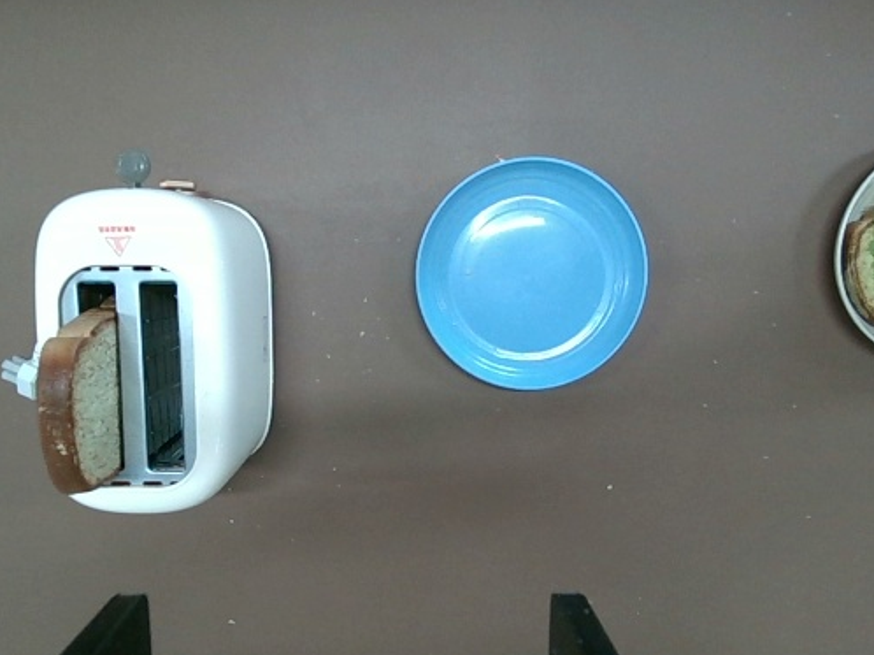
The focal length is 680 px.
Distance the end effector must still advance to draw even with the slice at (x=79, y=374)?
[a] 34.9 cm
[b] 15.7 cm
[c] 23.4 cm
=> c
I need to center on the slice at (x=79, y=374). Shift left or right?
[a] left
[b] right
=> a
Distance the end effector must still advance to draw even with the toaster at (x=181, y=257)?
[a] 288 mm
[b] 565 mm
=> a
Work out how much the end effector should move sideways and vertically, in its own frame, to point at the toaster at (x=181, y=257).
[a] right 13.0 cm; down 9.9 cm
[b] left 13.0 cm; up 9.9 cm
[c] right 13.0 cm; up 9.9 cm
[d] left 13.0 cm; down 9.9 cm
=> b
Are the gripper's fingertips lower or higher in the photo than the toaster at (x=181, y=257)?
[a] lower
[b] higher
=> a
